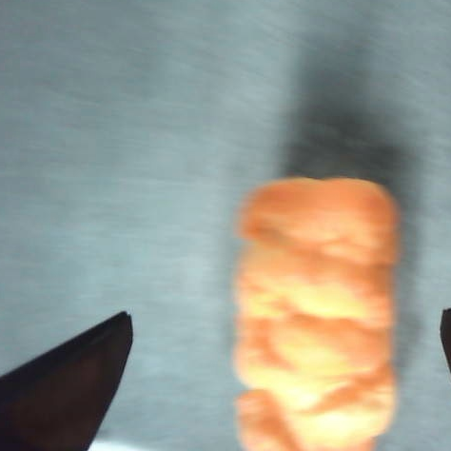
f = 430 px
Along the line the hand is pointing, how far ahead of the fingertips does the bread located at (317, 319) lie? A rough figure will do.
1 cm.

